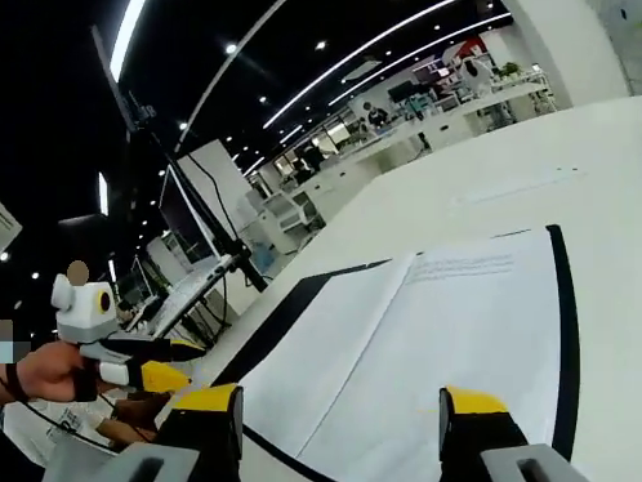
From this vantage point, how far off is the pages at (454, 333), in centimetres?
about 20.7cm

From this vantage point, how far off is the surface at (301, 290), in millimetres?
about 530mm

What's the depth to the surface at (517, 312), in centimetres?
about 17.8cm

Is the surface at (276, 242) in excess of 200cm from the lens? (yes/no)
yes

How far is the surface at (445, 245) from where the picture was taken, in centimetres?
about 34.3cm

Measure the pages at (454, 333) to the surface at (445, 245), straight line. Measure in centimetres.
about 16.4cm

